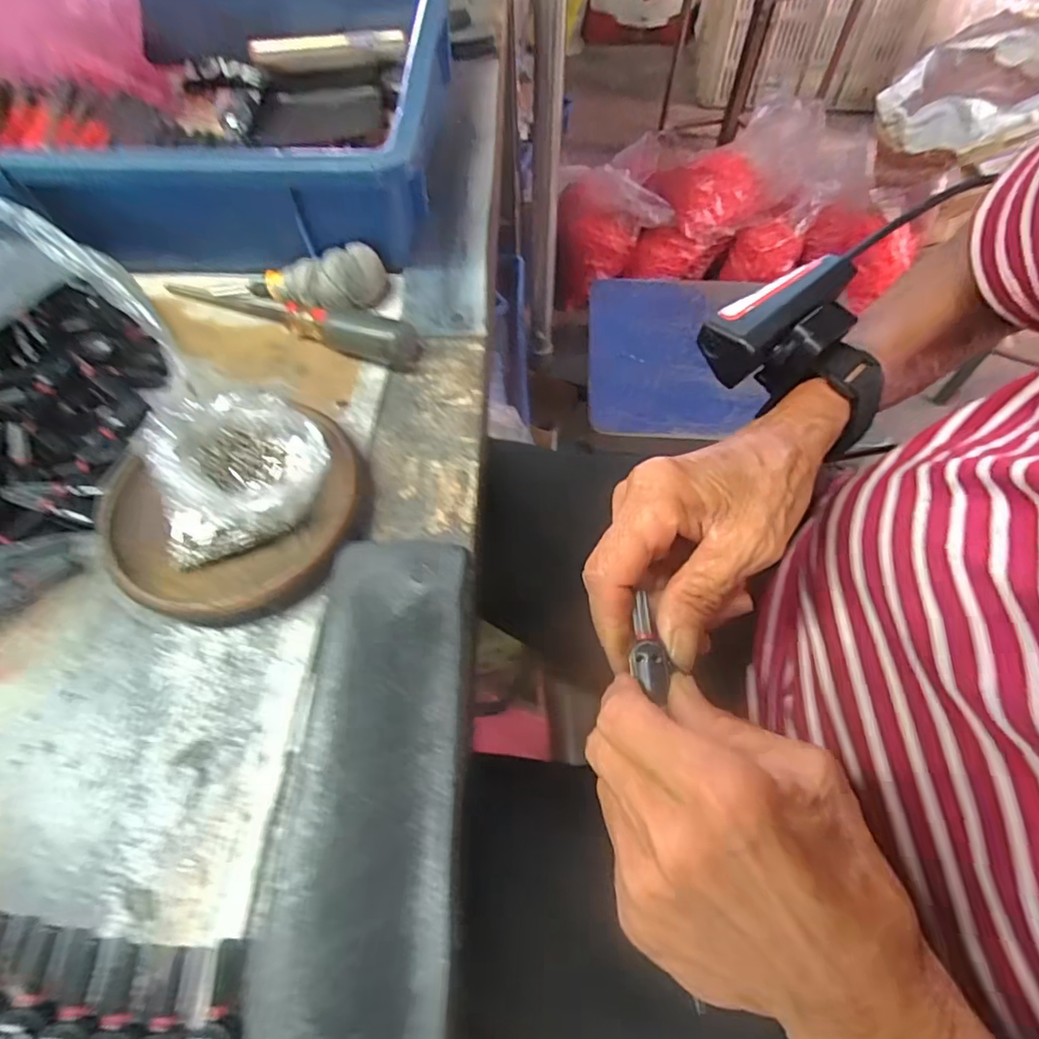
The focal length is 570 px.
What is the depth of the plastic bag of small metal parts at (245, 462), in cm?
26.5
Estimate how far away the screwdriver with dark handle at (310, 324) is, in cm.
33.5
